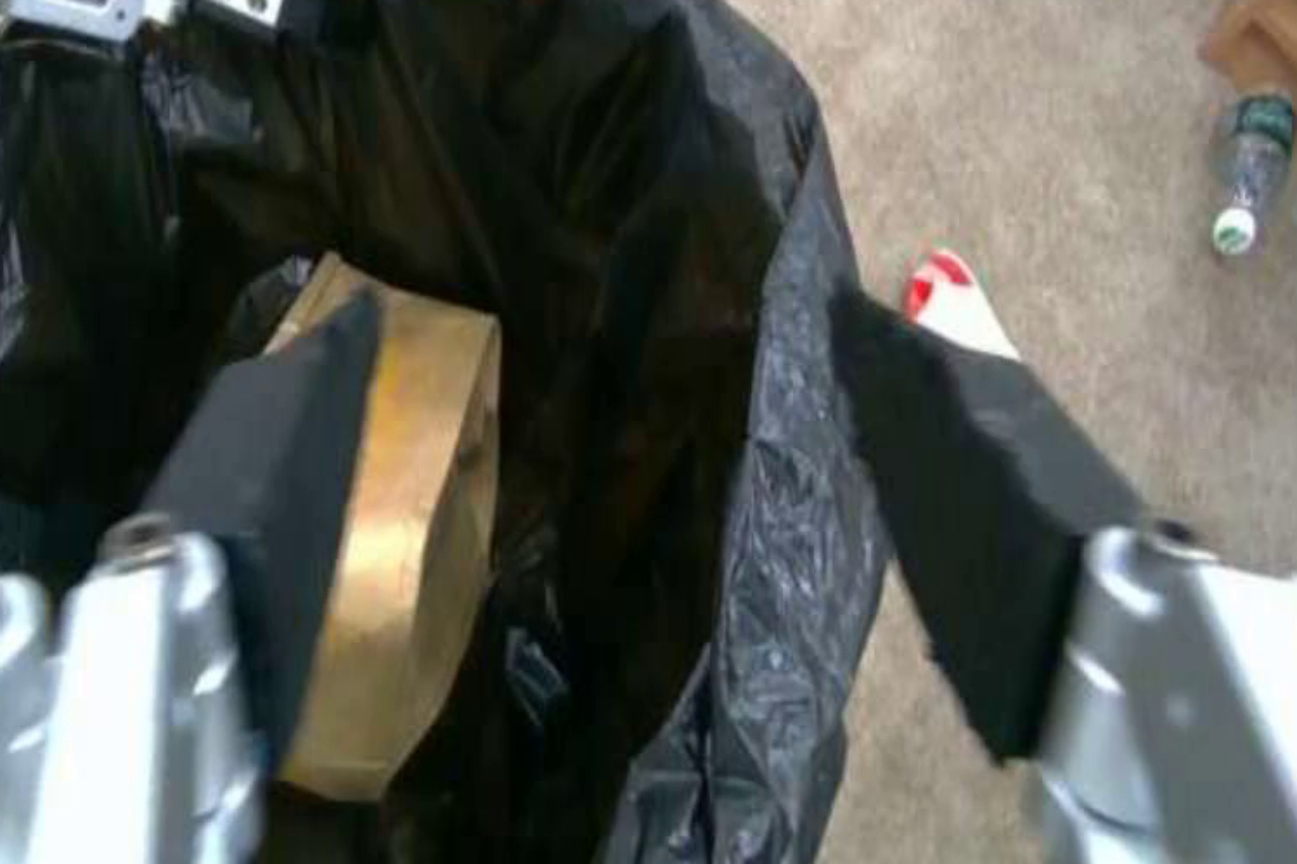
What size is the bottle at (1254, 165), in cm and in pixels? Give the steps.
True span ≈ 15.2 cm
Edges: (1251, 247), (1257, 92)
Apparent span = sqrt((1257 - 1251)^2 + (247 - 92)^2) = 155 px
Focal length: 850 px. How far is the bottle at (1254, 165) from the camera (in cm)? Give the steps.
Distance from the camera = focal length * true span / apparent span = 850 * 15.2 / 155 = 83.4 cm
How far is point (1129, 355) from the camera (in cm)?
80.9
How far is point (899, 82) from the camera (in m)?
0.85
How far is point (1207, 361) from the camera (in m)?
0.83
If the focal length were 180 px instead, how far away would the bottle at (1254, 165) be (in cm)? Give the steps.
Distance from the camera = focal length * true span / apparent span = 180 * 15.2 / 155 = 17.7 cm
